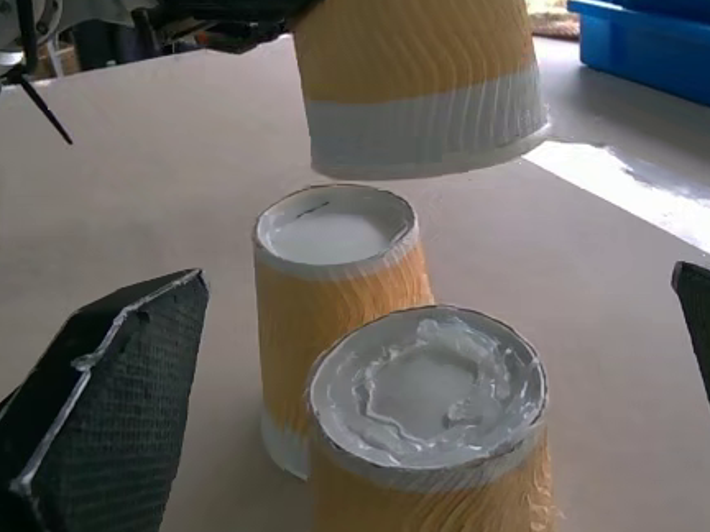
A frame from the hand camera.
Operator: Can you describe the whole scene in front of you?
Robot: Two upside-down cups with ridged orange-brown middles and whitish ends stand on a pale surface, and a third similar cup is raised above it. My dark gripper fingers show at the left and right edges. Part of a plastic container is visible in the background.
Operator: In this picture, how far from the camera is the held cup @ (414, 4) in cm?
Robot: 18.0 cm
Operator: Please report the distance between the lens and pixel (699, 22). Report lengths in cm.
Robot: 46.8 cm
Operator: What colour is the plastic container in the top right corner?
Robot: The container in the top right corner is blue.
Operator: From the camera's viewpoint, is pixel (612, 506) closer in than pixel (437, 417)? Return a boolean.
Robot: false
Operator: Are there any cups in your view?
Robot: Yes, there are.
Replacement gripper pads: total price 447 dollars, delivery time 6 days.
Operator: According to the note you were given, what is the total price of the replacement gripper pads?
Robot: 447 dollars
